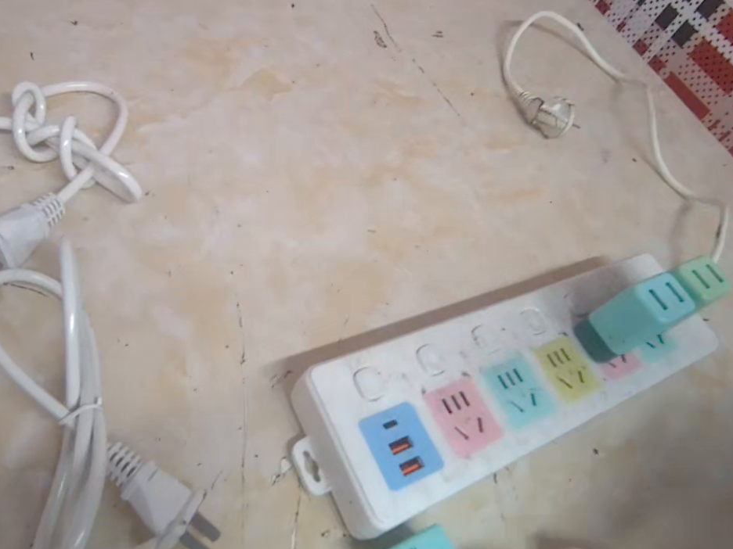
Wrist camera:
Relative to the camera, the white power strip @ (333, 416) sits at a depth of 24.5cm.
Of pixel (677, 65) and pixel (123, 264), the lower depth value goes to pixel (123, 264).
Between pixel (257, 199) and pixel (53, 514), the one that comes first in depth is pixel (53, 514).
In the comparison between pixel (713, 521) and pixel (463, 9), the closer to the camera is pixel (713, 521).
The direct distance between the white power strip @ (333, 416) and pixel (53, 514) works out to 12.8cm.
The z-distance from the camera to pixel (274, 229) is 33.4cm.
